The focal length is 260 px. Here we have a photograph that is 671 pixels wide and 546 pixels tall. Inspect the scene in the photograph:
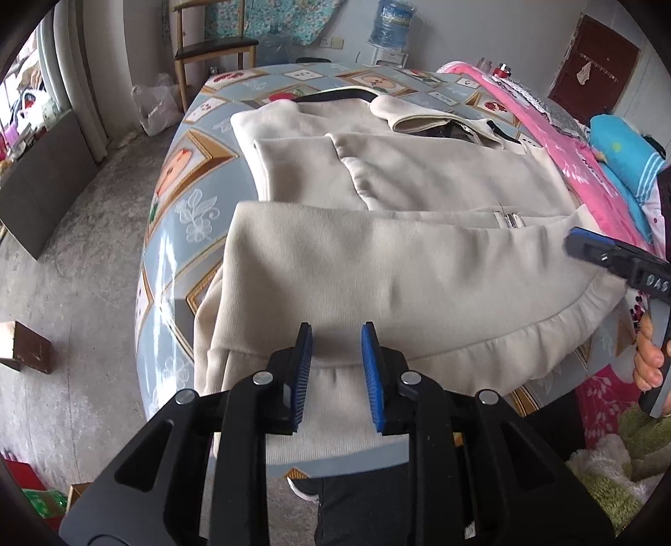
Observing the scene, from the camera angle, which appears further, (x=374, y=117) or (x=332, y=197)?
(x=374, y=117)

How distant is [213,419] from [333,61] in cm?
209.6

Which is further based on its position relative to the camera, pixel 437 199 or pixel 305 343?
pixel 437 199

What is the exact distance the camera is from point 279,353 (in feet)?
0.313

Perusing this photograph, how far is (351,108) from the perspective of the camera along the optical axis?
285mm

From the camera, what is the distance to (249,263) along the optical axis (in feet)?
0.433

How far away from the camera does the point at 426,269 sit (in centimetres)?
15.5

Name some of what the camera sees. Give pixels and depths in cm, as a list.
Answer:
- cream jacket (377,269): 14.9 cm
- patterned table (185,197): 19.2 cm

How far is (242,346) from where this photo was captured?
11.1cm

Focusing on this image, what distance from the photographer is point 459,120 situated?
0.879 ft

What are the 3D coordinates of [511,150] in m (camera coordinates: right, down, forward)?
(0.302, -0.201, 0.336)

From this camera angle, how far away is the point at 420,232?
0.160 meters

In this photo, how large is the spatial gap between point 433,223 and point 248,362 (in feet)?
0.471

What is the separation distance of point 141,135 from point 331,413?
61.73 inches

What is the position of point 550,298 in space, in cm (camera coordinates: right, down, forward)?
(19.0, 2.8, 16.9)

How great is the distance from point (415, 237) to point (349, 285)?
0.054 meters

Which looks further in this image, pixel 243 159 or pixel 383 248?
pixel 243 159

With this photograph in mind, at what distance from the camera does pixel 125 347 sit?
0.510 m
